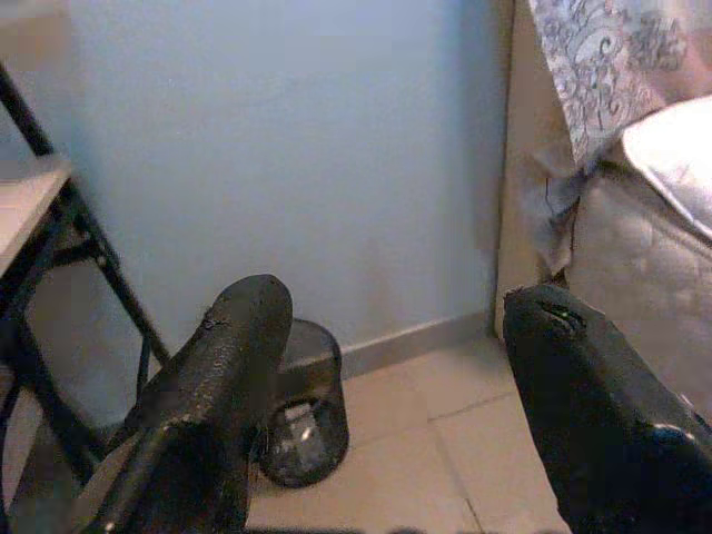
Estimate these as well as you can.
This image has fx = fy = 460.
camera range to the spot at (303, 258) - 88.3 centimeters
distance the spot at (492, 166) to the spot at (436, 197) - 12.4 centimeters
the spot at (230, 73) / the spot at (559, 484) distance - 72.3 centimeters
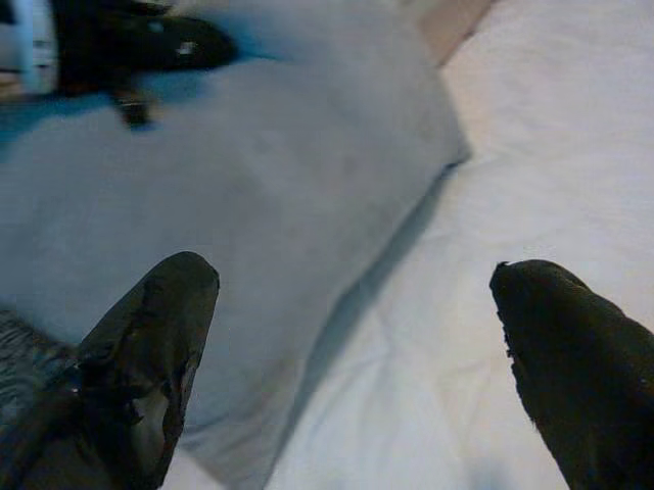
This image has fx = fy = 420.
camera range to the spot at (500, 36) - 66.9 centimeters
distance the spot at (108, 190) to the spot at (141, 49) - 8.4 centimeters
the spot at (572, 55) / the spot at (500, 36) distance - 15.4 centimeters
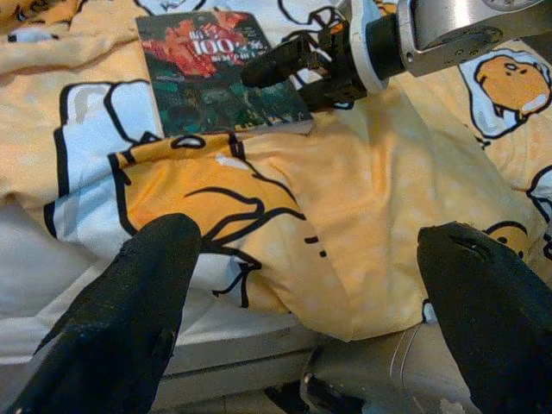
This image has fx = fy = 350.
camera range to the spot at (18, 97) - 25.9 centimeters
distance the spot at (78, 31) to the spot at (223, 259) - 27.6 centimeters
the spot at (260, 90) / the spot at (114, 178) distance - 15.9 centimeters
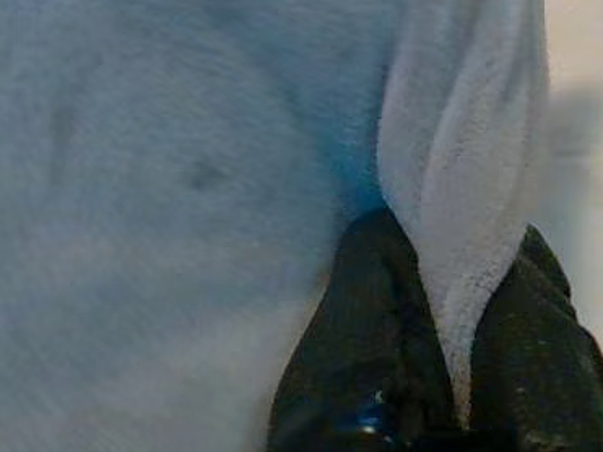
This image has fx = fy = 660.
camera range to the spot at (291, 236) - 9.0 centimeters
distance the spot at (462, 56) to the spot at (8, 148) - 5.8 centimeters
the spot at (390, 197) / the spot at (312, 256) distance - 1.4 centimeters
